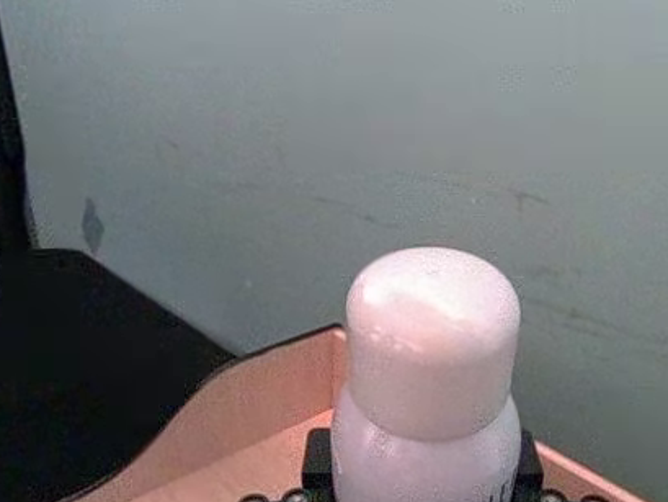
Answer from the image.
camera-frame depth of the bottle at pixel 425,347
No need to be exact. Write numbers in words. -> eleven centimetres
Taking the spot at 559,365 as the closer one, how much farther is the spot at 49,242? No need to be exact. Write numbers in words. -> sixty-two centimetres
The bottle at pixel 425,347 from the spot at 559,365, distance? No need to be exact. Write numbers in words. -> twenty-eight centimetres
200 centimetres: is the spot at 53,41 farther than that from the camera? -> no
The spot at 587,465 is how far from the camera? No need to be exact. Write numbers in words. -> thirty-six centimetres
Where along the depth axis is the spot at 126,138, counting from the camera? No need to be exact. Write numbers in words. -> seventy-one centimetres
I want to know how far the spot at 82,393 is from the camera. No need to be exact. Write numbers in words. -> fifty-seven centimetres
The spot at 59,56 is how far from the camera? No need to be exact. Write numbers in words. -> seventy-nine centimetres
